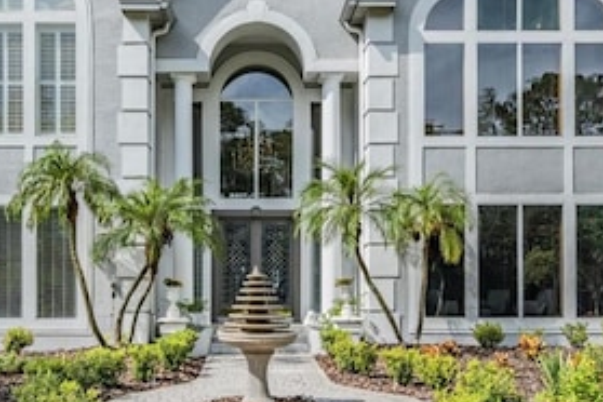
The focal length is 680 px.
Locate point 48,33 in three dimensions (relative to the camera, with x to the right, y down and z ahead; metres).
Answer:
(-5.48, -3.60, 14.53)

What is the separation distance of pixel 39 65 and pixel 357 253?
25.9 ft

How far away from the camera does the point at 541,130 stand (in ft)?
50.2

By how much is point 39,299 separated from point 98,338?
6.18 ft

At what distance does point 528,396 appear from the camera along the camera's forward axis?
10.1m

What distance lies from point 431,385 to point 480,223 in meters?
5.27

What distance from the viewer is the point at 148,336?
1451 cm

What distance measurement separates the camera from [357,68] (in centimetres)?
1565

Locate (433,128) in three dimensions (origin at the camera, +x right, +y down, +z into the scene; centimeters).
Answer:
(279, -154, 1511)

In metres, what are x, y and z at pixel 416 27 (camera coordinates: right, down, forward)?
(2.41, -3.72, 15.15)

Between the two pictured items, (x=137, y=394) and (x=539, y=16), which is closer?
(x=137, y=394)

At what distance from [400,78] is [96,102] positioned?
6569 millimetres

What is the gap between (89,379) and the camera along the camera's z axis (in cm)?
995

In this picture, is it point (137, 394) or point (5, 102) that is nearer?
point (137, 394)

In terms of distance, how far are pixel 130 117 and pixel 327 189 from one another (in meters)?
4.44

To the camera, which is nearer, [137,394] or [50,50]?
[137,394]

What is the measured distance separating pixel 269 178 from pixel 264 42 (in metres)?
3.34

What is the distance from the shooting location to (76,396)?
7719 millimetres

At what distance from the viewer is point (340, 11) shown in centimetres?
1574

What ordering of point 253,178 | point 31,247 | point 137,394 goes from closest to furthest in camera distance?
point 137,394, point 31,247, point 253,178

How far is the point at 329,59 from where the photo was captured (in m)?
15.7

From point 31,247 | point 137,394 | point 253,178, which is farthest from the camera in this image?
point 253,178

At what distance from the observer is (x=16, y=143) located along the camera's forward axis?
14172mm
